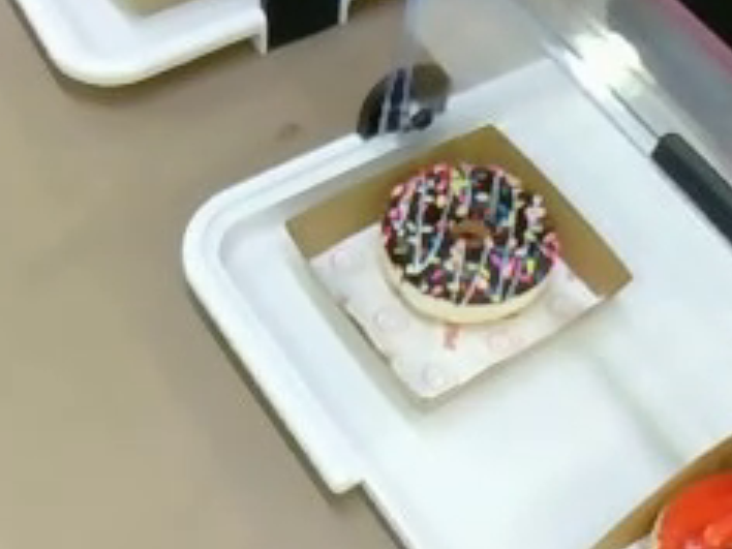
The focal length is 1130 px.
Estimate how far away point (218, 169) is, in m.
0.633
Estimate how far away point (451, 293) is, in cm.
57.4
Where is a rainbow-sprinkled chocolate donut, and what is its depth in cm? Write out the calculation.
Position in the image: (469, 243)
Edge pixels: (383, 243), (556, 243)
Apparent span = 556 - 383 = 173 px
Physical span: about 9.3 cm
Distance = focal length * physical span / apparent span = 1130 * 9.3 / 173 = 60.7 cm
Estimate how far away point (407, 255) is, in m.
0.579
